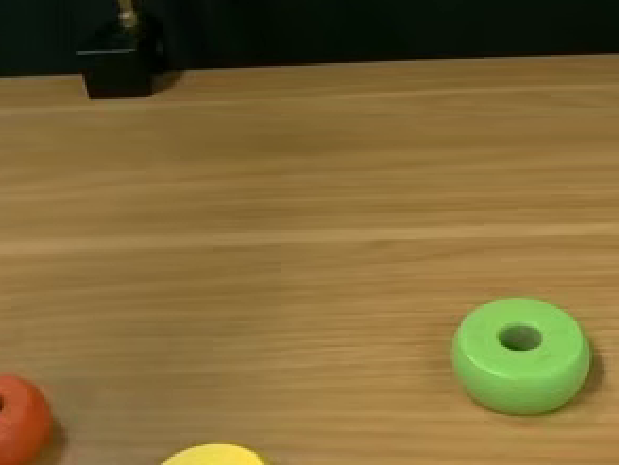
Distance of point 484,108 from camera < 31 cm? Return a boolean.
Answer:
False
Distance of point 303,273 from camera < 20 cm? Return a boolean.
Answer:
False
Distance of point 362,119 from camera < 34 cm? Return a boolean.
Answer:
False
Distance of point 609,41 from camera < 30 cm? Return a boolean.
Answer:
False
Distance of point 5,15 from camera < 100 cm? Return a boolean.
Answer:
True
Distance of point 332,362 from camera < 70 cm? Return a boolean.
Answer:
True
